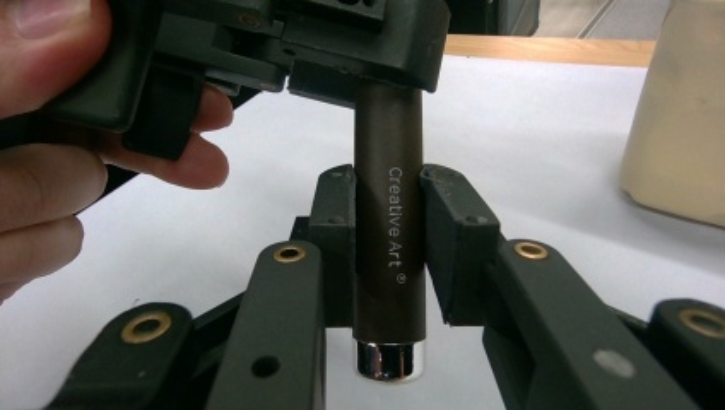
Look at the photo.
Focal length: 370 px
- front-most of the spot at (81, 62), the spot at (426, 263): spot at (81, 62)
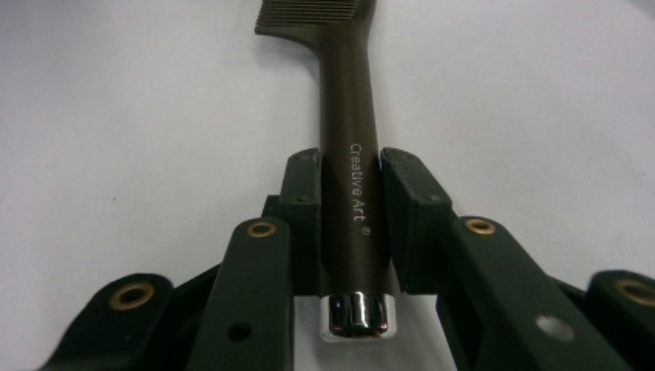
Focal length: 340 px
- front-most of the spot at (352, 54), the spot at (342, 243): spot at (342, 243)
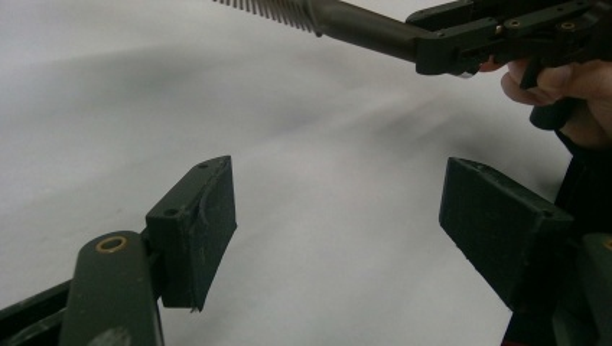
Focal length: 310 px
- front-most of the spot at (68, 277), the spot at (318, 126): spot at (68, 277)
